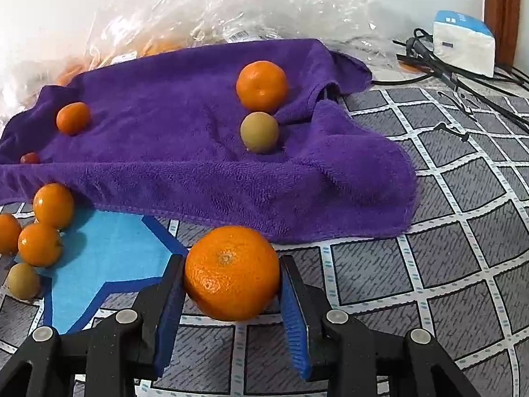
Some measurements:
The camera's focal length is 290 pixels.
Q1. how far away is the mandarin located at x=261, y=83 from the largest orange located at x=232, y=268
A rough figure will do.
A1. 155 mm

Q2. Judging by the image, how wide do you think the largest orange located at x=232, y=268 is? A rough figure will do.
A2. 37 mm

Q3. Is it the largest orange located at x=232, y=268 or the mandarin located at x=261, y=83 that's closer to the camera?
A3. the largest orange

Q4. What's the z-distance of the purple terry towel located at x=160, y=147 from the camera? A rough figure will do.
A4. 222 mm

